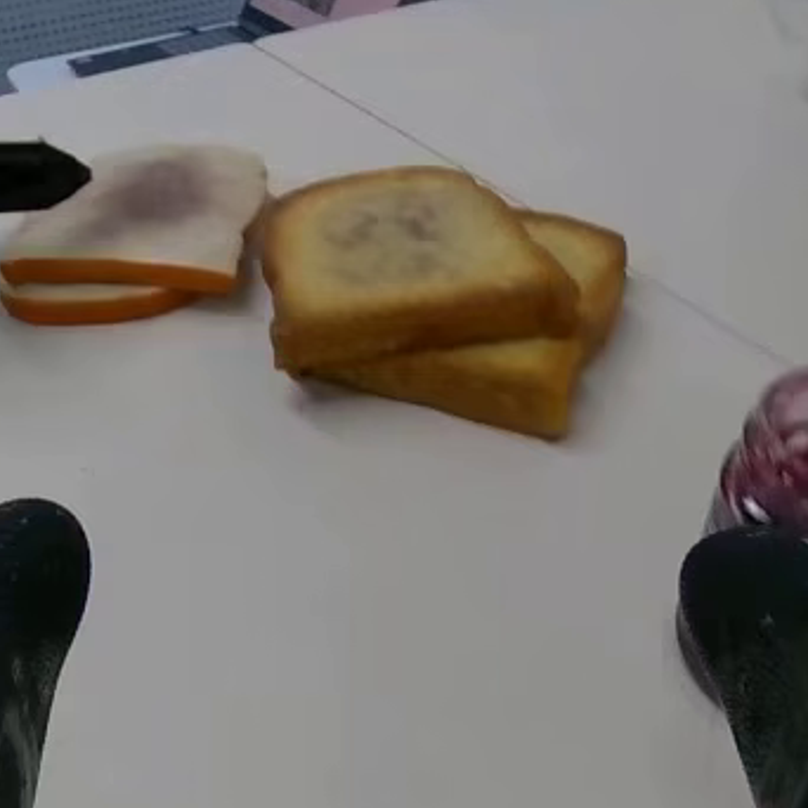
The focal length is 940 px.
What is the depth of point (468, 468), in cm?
32.3
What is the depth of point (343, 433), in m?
0.342
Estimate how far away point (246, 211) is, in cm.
46.0
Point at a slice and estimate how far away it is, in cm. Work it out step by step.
Position in the image: (388, 263)
Opposite edges: (271, 282), (535, 243)
Apparent size = √((535 − 271)² + (282 − 243)²) = 267 px
Actual size ≈ 10.2 cm
Depth = focal length × actual size / apparent size = 940 × 10.2 / 267 = 35.9 cm
